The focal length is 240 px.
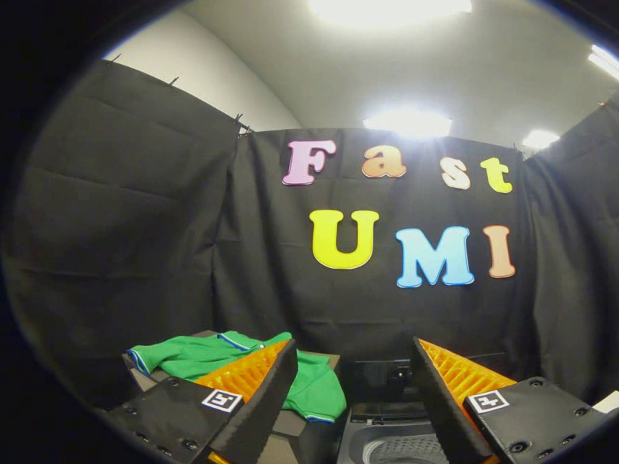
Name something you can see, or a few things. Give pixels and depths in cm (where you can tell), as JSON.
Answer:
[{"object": "low box", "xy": [287, 424]}, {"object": "green garment", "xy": [318, 392], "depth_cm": 29.2}, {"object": "washing machine", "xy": [390, 456]}]

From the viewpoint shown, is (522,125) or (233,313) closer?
(233,313)

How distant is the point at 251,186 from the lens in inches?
47.92

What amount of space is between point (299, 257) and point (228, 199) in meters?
0.51

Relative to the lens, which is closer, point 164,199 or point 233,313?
point 164,199

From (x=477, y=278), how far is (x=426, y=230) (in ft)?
1.18

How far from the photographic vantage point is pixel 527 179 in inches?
36.48

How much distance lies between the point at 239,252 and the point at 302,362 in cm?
79.4

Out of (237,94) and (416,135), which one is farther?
(237,94)

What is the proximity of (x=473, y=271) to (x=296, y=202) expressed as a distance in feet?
3.09

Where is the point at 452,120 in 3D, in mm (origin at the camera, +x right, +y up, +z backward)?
(1639, 1643, -2204)

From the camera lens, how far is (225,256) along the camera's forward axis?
1091mm

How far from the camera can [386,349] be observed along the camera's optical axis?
86.0 cm

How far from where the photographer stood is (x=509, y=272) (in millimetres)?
812

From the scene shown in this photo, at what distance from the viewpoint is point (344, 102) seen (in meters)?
2.35

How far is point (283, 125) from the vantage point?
239.6cm

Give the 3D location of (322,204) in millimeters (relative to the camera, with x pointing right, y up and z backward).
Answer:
(62, 155, -1177)

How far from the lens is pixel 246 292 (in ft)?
3.46
